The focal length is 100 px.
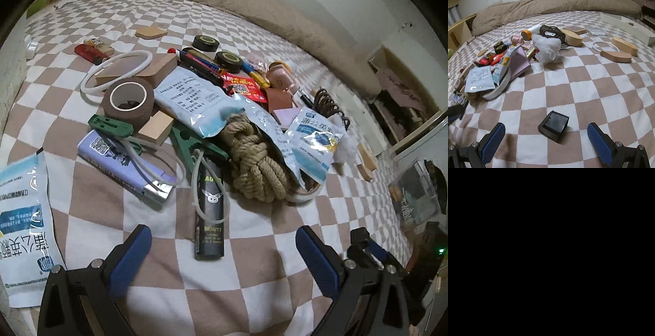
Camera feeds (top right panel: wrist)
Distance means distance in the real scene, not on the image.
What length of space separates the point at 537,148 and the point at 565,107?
6.5cm

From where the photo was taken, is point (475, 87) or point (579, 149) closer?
point (579, 149)

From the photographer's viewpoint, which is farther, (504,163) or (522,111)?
(522,111)

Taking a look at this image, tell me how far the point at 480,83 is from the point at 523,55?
11.2 centimetres

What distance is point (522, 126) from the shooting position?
11.7cm

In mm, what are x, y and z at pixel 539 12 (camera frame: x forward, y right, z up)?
(699, -97, 646)

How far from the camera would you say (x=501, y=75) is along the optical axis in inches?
6.28

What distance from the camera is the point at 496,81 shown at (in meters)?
0.17

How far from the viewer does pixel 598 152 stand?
0.07 meters

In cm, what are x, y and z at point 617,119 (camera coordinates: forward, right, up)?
(10.1, 8.9, -4.3)

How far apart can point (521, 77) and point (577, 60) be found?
0.12 m

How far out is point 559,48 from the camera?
7.00 inches

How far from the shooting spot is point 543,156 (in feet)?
0.28

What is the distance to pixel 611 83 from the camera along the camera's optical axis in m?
0.14

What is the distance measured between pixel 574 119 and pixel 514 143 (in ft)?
0.28

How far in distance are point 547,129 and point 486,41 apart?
655 millimetres

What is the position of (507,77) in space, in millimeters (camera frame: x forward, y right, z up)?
(171, -83, 15)

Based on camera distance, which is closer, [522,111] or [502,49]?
[522,111]

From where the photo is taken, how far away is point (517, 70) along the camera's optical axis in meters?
0.18

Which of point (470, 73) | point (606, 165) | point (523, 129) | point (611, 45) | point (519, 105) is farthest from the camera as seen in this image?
point (611, 45)

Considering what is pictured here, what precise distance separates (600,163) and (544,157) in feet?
0.21

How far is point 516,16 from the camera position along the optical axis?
698mm

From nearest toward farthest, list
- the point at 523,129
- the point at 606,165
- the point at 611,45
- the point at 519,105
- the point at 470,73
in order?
the point at 606,165
the point at 523,129
the point at 519,105
the point at 470,73
the point at 611,45
